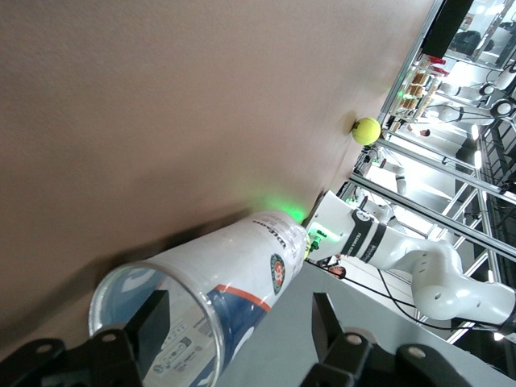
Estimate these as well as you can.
Query: you need to point at the can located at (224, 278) - up or down in your camera picture?
Options: up | down
Result: up
Query: Lateral shift needed to align the end effector with the can?
Result: left 0.9 cm
